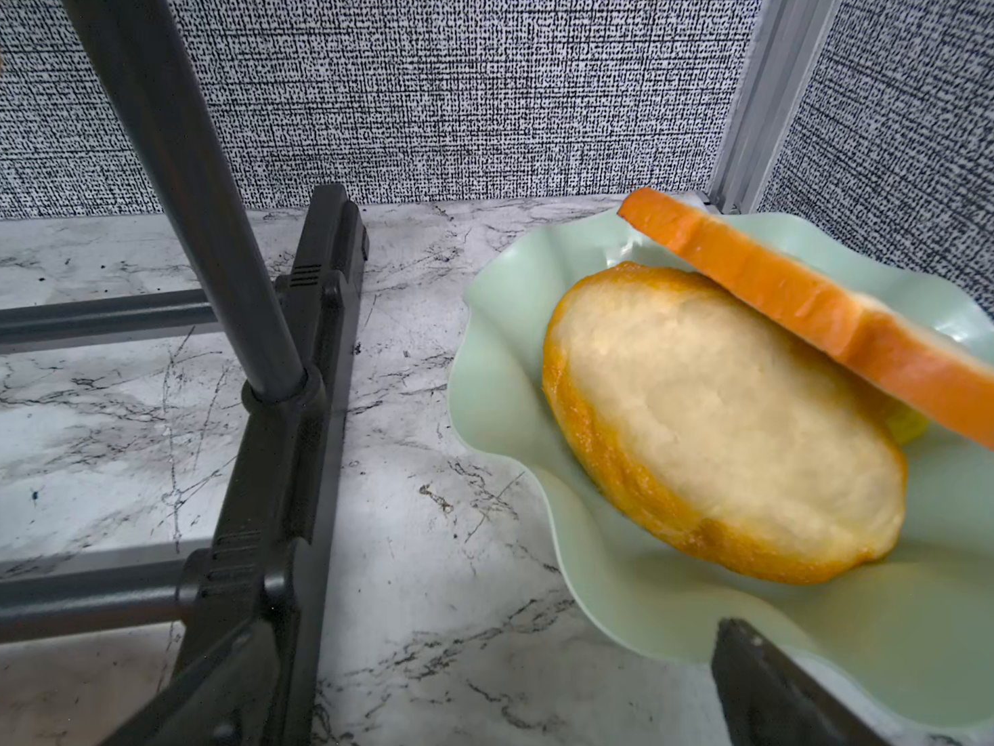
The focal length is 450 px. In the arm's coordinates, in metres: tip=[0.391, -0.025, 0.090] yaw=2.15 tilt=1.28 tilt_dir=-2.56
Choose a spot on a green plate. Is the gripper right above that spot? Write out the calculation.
Green plate: pixel (948, 626)
Going straight down, the gripper lands at: (499, 742)
Offset right in the image ≈ 0.120 m
Offset up in the image ≈ 0.015 m
Image right, in the arm's axes = (cos(yaw), sin(yaw)) = (cos(2.15), sin(2.15)) = (-0.547, 0.837)
Image up, in the arm's axes = (-sin(yaw), cos(yaw)) = (-0.837, -0.547)
Move = offset right · image right + offset up · image up = 0.120 · (-0.547, 0.837) + 0.015 · (-0.837, -0.547) = (-0.078, 0.092) m
Goal = tip + move = (0.391, -0.025) + (-0.078, 0.092) = (0.313, 0.067) m
Distance to move = √((-0.078)² + 0.092²) = 0.121 m
Lined up (within 0.02 m)? 0.121 ≥ 0.02, so no
